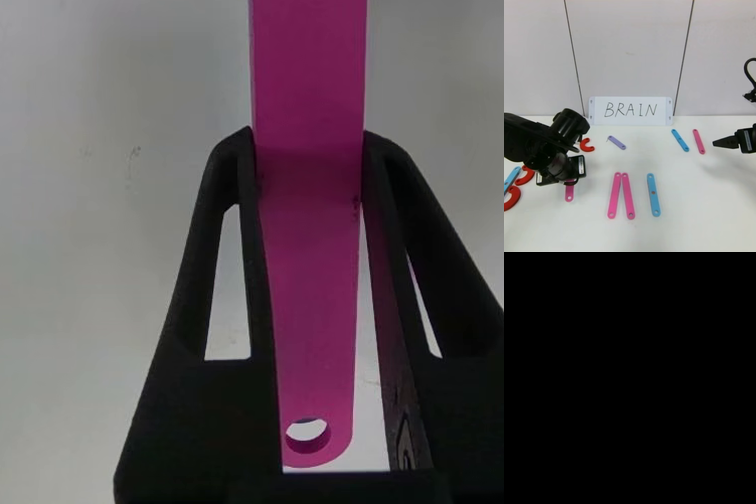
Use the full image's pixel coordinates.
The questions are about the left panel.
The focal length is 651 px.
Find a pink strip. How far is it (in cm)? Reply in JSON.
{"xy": [309, 24], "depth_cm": 11.3}
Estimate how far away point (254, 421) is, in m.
0.073
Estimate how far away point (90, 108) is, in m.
0.152
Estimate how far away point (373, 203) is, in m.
0.110
